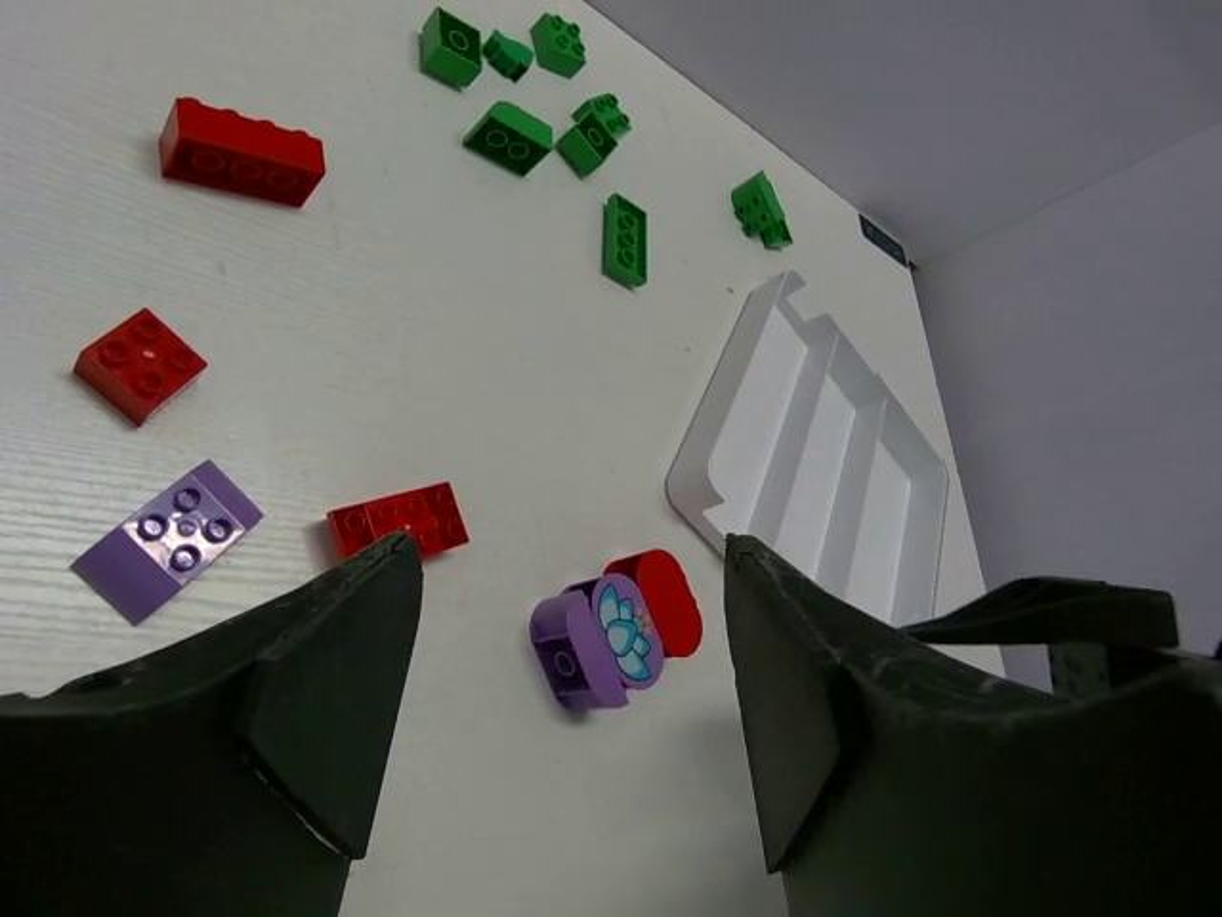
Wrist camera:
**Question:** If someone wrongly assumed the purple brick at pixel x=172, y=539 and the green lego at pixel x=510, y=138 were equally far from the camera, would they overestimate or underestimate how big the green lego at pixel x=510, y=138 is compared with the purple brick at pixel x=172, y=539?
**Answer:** underestimate

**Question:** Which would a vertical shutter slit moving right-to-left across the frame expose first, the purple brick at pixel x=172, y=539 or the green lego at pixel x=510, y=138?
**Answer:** the green lego

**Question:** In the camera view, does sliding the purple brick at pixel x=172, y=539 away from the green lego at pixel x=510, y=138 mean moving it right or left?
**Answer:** left

